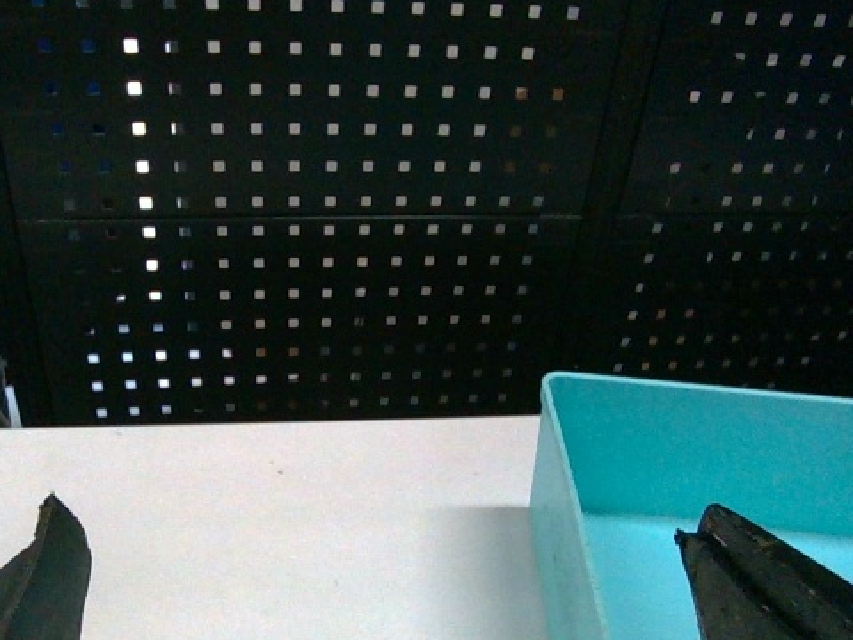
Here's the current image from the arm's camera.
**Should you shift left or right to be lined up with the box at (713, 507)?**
Going by the photo, right.

